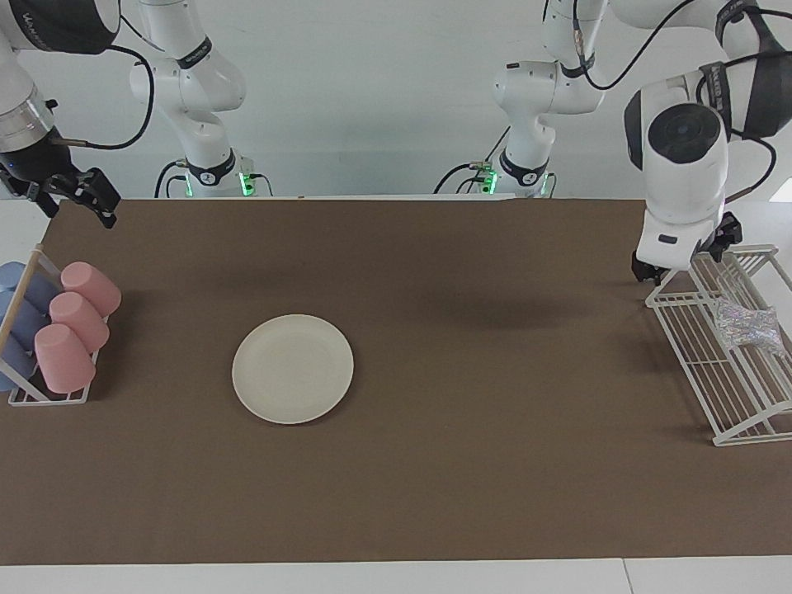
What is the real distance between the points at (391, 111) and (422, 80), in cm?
15.2
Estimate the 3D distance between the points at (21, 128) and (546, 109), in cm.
101.4
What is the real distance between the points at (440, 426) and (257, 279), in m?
0.50
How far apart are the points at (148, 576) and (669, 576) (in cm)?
79.7
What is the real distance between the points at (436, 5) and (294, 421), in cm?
126.7
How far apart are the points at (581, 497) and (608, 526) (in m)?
0.06
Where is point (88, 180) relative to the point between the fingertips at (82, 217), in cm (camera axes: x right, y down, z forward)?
6.3, -3.2, -9.7
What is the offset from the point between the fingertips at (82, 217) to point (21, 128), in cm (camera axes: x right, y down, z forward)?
3.5, -7.0, -18.0
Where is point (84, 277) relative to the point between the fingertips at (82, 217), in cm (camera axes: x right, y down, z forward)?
-8.7, 8.1, 16.1
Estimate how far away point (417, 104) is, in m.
1.75
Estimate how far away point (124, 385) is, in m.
0.95
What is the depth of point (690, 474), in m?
0.87
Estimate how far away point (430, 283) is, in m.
1.10
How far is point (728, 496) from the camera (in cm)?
85.4
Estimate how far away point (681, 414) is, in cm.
93.7
